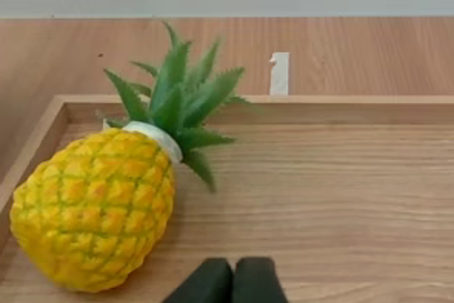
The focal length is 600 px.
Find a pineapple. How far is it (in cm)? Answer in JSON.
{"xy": [93, 208], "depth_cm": 22.4}
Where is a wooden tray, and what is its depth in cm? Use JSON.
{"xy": [400, 211], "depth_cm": 29.4}
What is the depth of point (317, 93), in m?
0.39
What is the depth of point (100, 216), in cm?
22.5
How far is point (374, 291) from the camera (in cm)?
25.4
